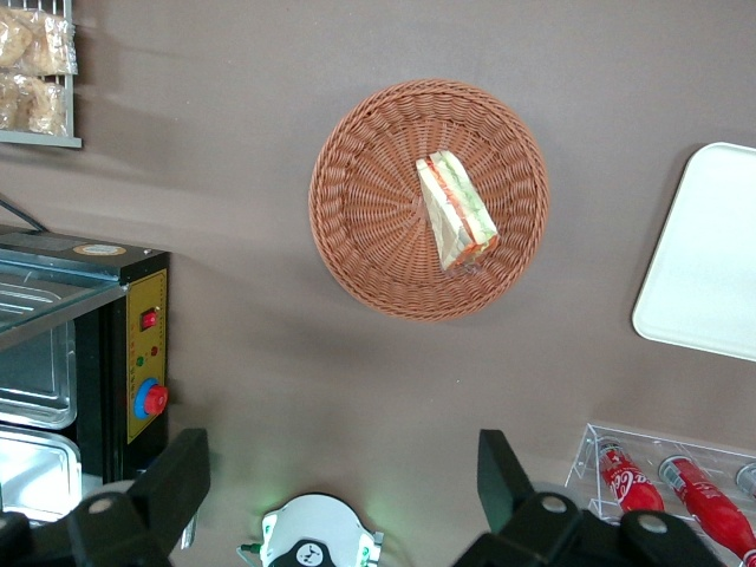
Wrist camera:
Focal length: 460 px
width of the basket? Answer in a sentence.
The breadth of the basket is about 29.3 cm.

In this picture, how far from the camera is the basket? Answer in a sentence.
The basket has a depth from the camera of 61.6 cm.

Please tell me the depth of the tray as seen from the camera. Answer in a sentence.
Relative to the camera, the tray sits at a depth of 60.5 cm.

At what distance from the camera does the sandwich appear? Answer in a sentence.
In this image, the depth of the sandwich is roughly 51.7 cm.

